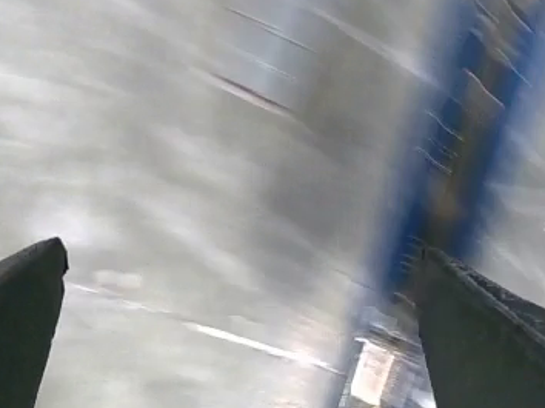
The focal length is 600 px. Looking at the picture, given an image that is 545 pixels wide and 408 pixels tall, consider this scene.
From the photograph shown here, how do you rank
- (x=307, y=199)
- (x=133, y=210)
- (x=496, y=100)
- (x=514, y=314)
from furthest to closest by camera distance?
(x=133, y=210) > (x=307, y=199) > (x=496, y=100) > (x=514, y=314)

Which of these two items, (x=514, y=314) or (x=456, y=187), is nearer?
(x=514, y=314)

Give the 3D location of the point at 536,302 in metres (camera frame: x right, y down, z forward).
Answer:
(0.095, 0.035, 0.219)

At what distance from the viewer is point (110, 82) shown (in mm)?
264

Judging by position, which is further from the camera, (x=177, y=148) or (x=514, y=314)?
(x=177, y=148)

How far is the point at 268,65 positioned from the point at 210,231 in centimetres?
7.3

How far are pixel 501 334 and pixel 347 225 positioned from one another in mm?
141

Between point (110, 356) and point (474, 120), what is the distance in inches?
7.15

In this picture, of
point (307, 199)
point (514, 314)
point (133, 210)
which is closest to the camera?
point (514, 314)

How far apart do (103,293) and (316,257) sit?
9.7 centimetres

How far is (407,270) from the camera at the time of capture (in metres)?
0.231

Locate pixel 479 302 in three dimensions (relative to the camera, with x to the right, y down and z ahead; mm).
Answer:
(37, 17, 107)

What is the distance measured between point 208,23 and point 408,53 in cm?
8.4

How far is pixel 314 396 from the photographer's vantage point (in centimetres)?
24.2

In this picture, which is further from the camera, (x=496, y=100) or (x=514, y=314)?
(x=496, y=100)

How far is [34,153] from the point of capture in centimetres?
27.6

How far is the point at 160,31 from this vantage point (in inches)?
10.13

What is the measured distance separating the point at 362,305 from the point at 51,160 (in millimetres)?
153

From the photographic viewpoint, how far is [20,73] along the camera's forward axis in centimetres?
27.7

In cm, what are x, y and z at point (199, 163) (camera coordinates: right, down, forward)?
(-3.1, -1.7, 25.3)

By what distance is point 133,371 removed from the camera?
26.3 cm

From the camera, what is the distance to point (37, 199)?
10.85 inches

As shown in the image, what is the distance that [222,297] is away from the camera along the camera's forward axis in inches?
9.90
